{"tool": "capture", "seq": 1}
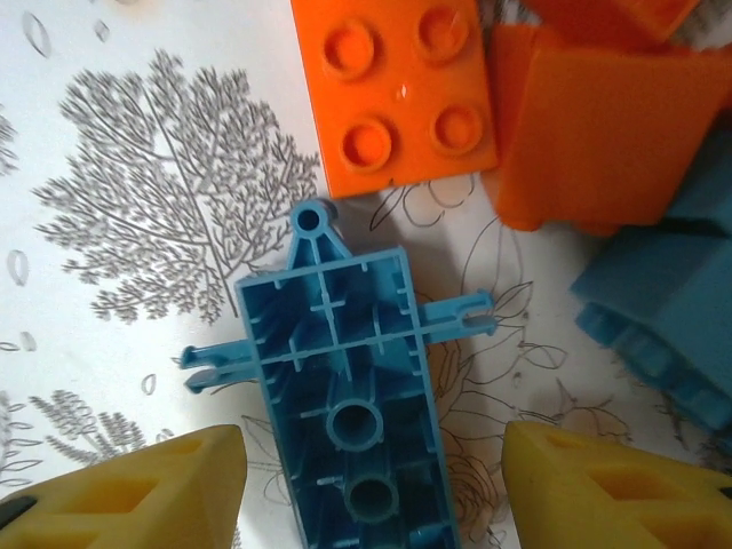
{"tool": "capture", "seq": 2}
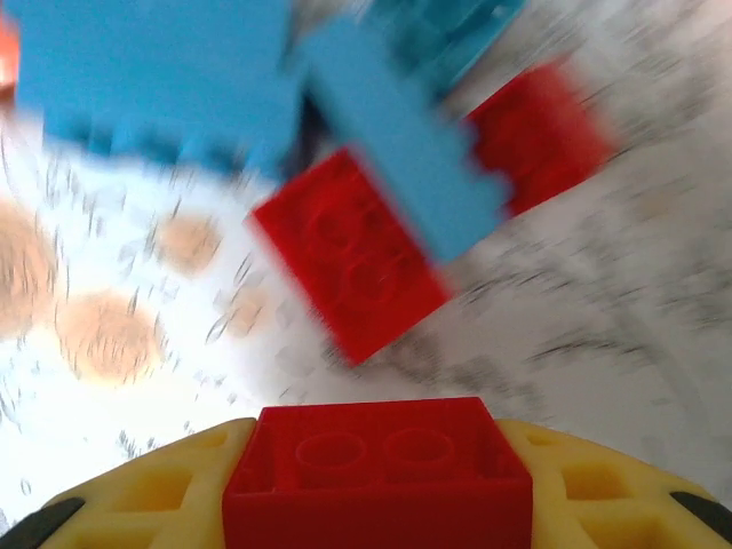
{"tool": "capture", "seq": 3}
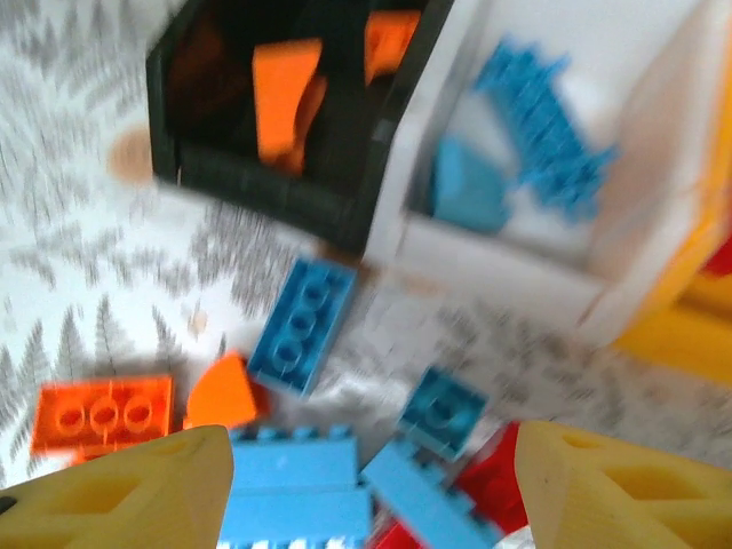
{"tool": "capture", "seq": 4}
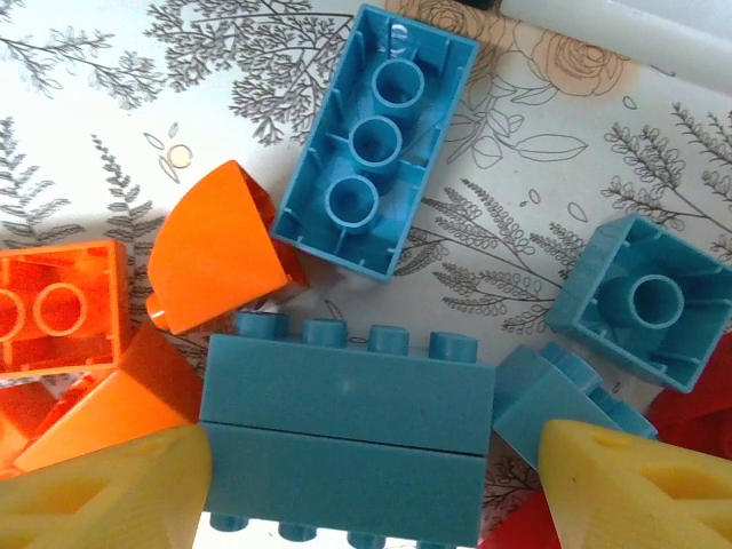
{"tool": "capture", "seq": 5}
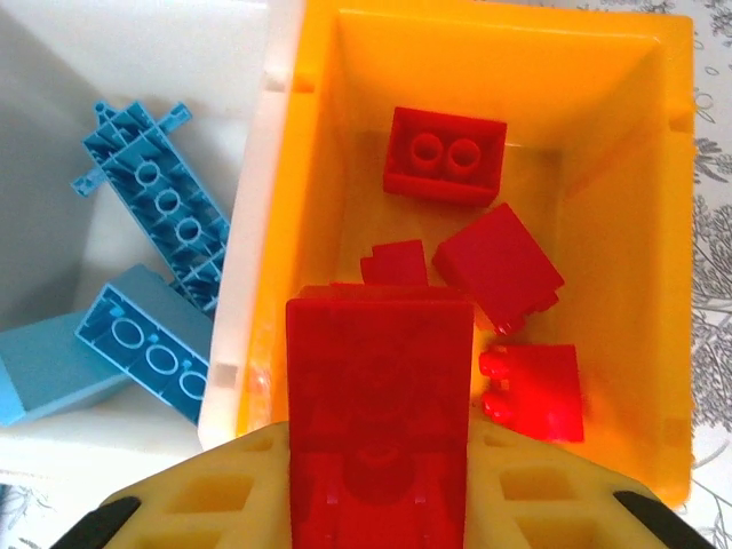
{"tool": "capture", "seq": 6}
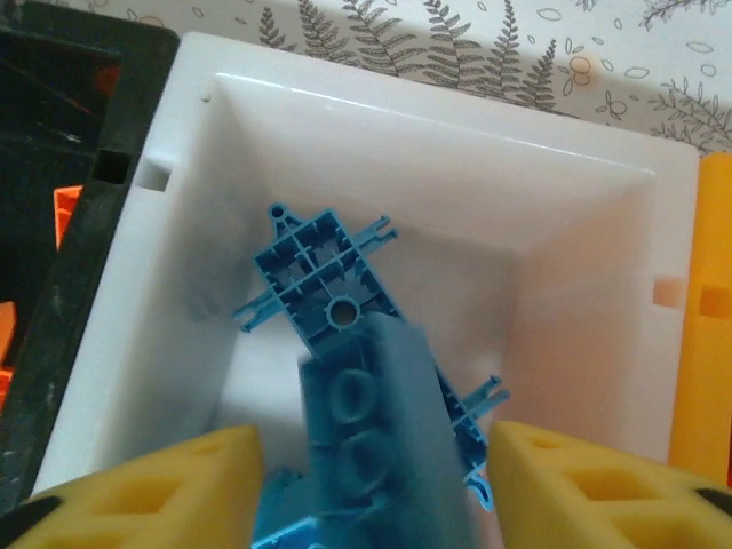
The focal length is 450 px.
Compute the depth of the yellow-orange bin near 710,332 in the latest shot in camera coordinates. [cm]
Approx. 9.1 centimetres

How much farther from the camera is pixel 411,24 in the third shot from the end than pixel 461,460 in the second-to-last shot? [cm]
3.5 centimetres

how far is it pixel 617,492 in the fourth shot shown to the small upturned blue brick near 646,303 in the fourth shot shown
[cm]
Approx. 6.2 centimetres

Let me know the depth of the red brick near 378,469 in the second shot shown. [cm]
Approx. 6.7 centimetres

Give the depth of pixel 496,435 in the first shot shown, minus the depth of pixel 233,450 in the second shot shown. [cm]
3.2 centimetres

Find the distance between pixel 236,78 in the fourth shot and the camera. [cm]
Approx. 13.6 centimetres

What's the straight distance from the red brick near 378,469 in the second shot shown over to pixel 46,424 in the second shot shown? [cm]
Approx. 11.9 centimetres

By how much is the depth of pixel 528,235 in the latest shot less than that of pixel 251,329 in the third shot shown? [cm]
9.2 centimetres

